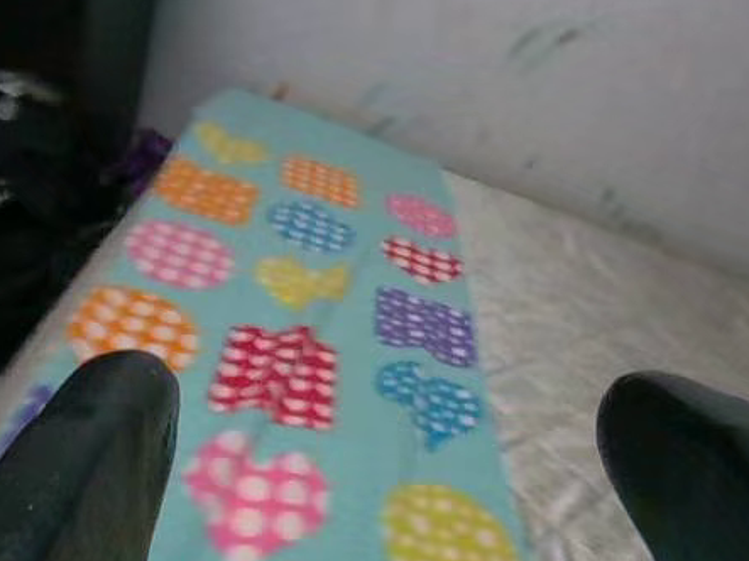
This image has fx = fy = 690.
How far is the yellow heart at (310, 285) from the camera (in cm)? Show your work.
True span ≈ 11.1 cm
Edges: (258, 278), (345, 291)
Span in pixels = √((345 - 258)² + (291 - 278)²) = 88 px
Depth = focal length × true span / span in pixels = 690 × 11.1 / 88 = 87.0 cm
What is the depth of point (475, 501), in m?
0.640
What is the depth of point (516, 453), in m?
0.729
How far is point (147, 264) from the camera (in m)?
0.757
